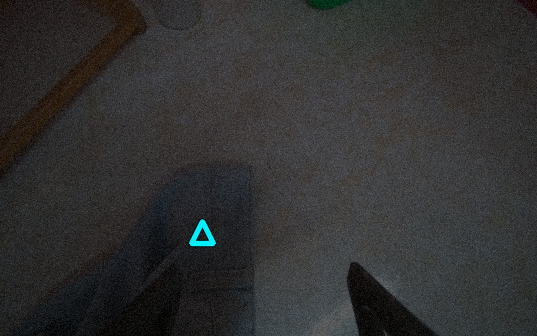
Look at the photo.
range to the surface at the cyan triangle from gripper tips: 4 inches
